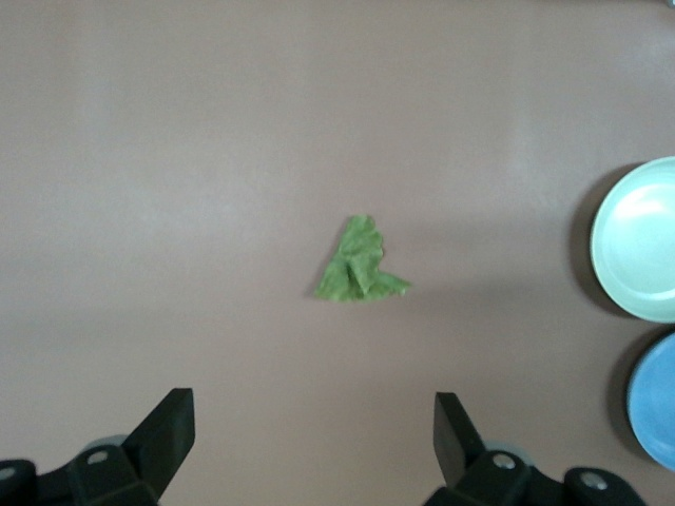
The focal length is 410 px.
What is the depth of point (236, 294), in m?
0.505
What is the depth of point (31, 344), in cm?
50.6
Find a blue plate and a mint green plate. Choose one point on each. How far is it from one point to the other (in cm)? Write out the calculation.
Blue plate: at (650, 400), depth ≈ 51.6 cm
Mint green plate: at (634, 226), depth ≈ 49.5 cm
Gap in the image plane ≈ 22.3 cm
Depth gap = 51.6 - 49.5 = 2.1 cm
Straight-line distance = √(gap in the image plane² + depth gap²) = √(22.3² + 2.1²) = 22.4 cm
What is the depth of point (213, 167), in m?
0.491
